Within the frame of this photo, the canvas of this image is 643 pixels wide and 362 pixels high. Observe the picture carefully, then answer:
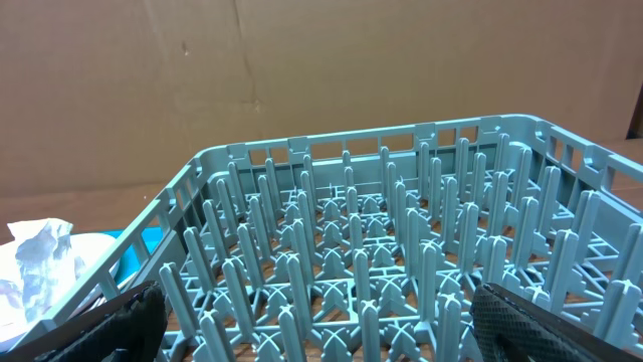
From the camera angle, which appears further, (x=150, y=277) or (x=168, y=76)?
(x=168, y=76)

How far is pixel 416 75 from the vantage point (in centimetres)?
56.2

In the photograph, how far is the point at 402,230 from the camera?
37.7 centimetres

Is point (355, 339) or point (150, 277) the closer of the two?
point (355, 339)

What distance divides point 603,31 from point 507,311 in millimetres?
669

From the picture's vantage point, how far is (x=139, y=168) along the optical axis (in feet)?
2.15

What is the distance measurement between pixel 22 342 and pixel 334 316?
227mm

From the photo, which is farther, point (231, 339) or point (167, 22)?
point (167, 22)

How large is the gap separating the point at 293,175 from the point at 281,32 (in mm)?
240

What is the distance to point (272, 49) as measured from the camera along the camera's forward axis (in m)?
0.55

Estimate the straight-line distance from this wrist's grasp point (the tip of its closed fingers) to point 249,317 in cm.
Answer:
21.0

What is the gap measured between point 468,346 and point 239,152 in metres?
0.38

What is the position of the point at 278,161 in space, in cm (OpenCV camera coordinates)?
(-6.5, -3.0, 53.2)

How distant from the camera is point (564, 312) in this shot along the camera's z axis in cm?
27.5

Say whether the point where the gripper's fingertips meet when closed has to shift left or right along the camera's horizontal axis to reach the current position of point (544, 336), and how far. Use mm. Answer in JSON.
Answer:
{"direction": "right", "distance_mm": 47}

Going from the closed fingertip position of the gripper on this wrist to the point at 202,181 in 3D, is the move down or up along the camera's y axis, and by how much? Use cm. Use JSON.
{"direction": "up", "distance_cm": 3.2}

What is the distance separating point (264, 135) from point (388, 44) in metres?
0.27

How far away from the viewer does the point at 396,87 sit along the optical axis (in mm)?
572

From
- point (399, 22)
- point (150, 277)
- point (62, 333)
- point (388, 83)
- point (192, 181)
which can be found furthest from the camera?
point (388, 83)

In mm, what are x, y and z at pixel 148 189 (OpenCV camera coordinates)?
(-342, 20, 651)

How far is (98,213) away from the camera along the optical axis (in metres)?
0.58

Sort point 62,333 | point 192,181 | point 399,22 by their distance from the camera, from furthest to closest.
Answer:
point 399,22, point 192,181, point 62,333

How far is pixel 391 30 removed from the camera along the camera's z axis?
20.97 inches

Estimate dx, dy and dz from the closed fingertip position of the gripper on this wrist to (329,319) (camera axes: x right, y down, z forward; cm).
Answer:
(1.0, 9.6, 21.0)

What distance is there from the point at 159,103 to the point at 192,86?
7.3 centimetres

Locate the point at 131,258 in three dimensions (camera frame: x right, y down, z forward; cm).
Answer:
(-24.9, 10.5, 43.0)

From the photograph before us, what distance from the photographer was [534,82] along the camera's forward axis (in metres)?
0.56
